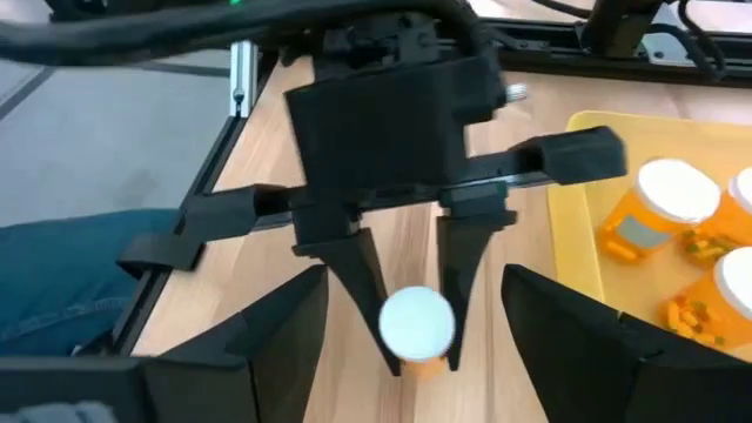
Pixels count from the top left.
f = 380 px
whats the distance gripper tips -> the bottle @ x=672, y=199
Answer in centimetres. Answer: Estimated at 20.5 cm.
